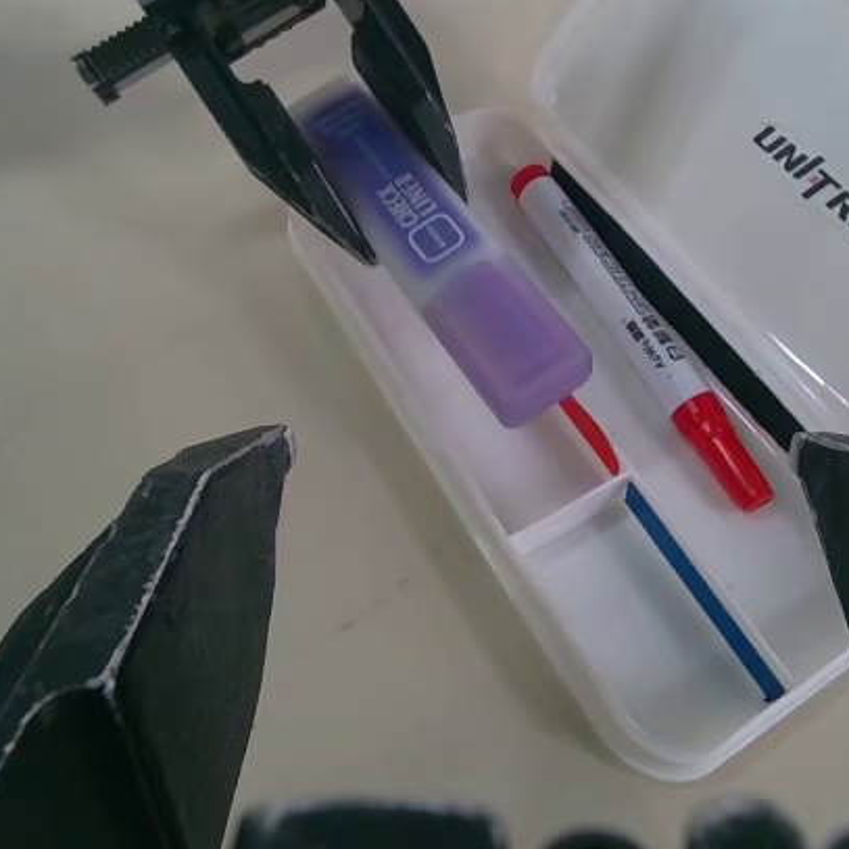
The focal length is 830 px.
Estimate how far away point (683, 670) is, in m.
0.191
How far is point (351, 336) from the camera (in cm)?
24.0
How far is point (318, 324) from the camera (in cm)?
24.3
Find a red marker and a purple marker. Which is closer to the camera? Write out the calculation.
Red marker: pixel (689, 401), depth ≈ 21.9 cm
Purple marker: pixel (514, 345), depth ≈ 19.0 cm
Compare the depths: 19.0 < 21.9
Closer to the camera: purple marker
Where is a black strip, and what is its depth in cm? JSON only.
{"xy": [685, 318], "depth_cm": 23.7}
